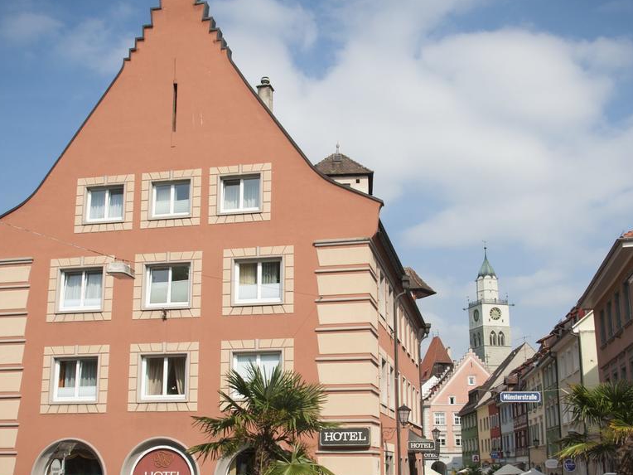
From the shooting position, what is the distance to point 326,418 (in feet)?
73.1

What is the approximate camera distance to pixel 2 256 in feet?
85.9

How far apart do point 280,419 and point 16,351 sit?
15623 mm

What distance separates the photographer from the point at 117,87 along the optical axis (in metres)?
27.1

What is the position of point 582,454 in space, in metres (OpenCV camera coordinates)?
(4.19, 3.42, 12.04)

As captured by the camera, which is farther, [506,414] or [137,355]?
[506,414]

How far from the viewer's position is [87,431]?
77.9ft

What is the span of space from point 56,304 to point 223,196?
6.44 metres

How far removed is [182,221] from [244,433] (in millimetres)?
13483

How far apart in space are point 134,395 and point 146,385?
1.64 ft

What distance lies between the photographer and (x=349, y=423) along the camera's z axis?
72.4 ft

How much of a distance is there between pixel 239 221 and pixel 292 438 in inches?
479

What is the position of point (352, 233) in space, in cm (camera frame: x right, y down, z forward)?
(108, -12, 2358)

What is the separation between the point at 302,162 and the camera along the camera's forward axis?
968 inches

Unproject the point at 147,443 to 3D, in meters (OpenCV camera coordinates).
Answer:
(-5.05, 6.17, 23.17)

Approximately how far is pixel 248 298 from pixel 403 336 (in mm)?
12290

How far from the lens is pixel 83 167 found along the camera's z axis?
2645cm

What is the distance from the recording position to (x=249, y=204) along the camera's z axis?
24785 millimetres

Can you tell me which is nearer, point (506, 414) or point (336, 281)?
point (336, 281)

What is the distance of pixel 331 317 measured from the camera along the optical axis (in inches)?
905
